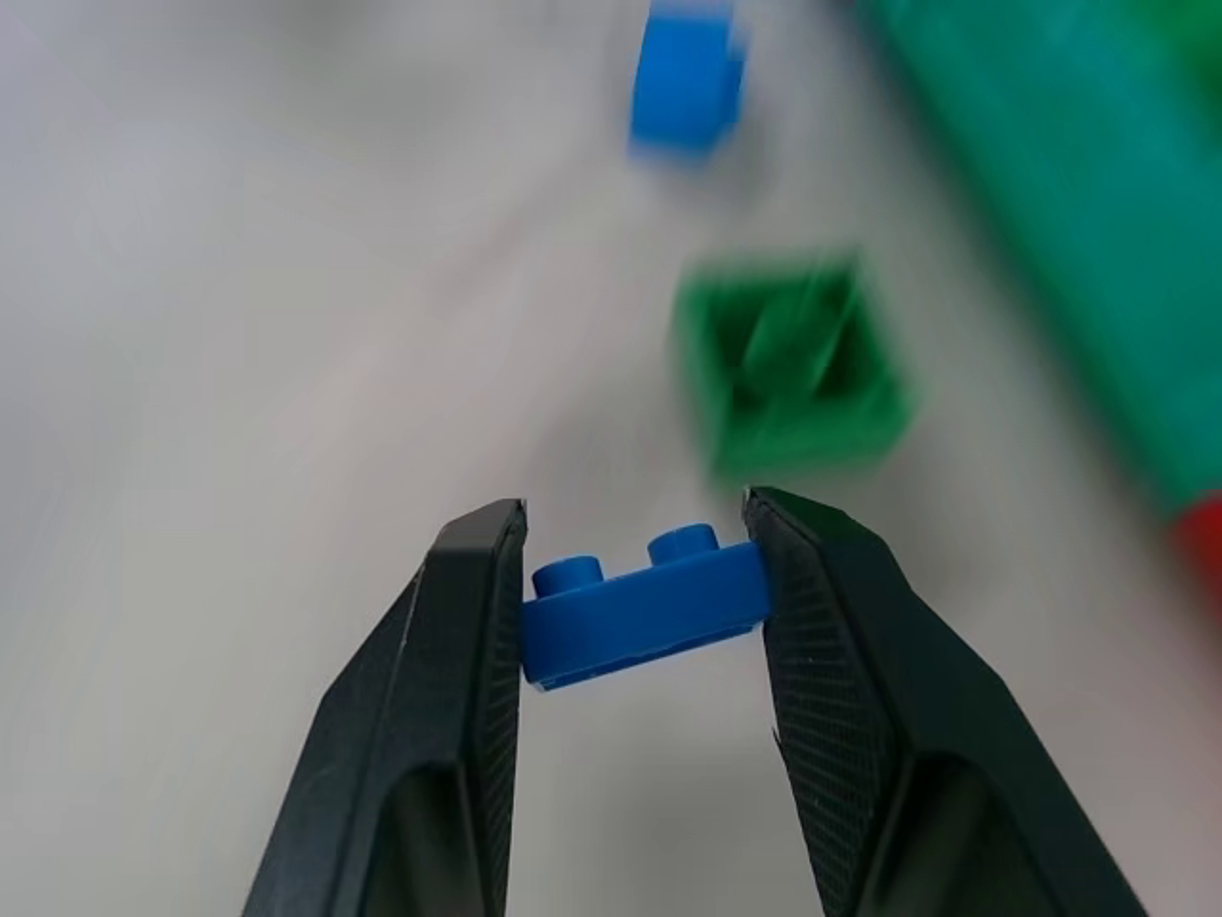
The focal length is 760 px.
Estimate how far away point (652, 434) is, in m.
0.15
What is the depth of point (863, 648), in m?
0.06
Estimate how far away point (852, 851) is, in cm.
6.5
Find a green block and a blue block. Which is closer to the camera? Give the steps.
Green block: at (791, 373), depth: about 14.3 cm
Blue block: at (690, 71), depth: about 16.5 cm
Comparison: 14.3 < 16.5
Closer: green block
